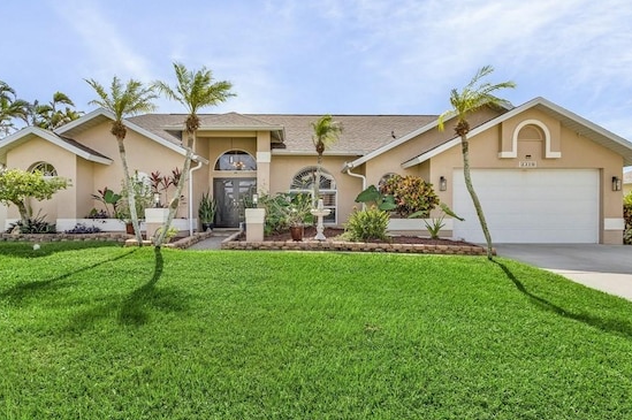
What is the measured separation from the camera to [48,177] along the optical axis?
43.5 ft

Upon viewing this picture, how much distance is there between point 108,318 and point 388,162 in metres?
12.1

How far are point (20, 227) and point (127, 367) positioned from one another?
41.1ft

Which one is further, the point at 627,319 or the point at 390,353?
the point at 627,319

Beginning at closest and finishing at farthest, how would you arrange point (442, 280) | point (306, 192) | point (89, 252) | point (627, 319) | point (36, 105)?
point (627, 319) → point (442, 280) → point (89, 252) → point (306, 192) → point (36, 105)

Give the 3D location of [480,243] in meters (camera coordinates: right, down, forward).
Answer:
(5.82, 1.17, 12.80)

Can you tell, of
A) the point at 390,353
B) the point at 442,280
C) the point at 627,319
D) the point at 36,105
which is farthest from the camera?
the point at 36,105

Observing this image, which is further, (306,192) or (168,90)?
(306,192)

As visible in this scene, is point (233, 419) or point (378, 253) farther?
point (378, 253)

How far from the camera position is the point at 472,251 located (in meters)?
10.1

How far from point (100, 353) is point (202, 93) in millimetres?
7079

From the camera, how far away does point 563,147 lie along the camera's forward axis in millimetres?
13231

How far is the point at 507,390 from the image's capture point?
3587 mm

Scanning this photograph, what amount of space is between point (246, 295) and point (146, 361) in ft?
7.38

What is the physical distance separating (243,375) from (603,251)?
494 inches

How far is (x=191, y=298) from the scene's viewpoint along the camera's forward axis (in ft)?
19.2

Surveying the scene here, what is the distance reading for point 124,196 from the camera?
44.2 ft

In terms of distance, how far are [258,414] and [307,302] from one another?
263 cm

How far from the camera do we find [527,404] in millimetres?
3412

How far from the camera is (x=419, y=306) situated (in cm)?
571

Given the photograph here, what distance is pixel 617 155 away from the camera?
43.7ft

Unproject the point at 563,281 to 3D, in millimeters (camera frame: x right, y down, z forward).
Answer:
(4983, 1430, 7305)

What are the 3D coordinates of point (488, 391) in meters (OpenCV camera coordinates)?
(1.68, 1.76, 3.56)
